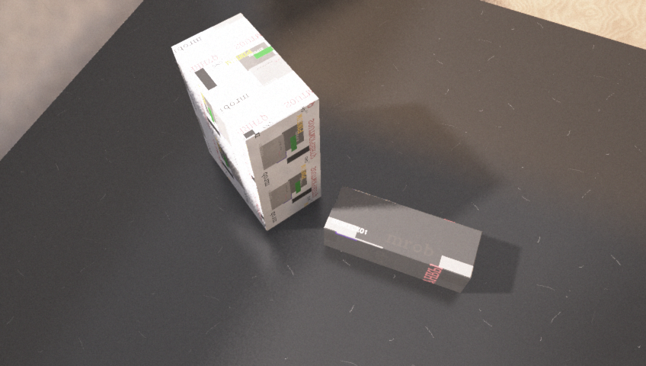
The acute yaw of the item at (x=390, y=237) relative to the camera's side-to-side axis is 21 deg.
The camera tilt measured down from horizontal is 61 deg.
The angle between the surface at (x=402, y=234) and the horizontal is 0 deg.
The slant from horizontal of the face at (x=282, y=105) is 0 deg.
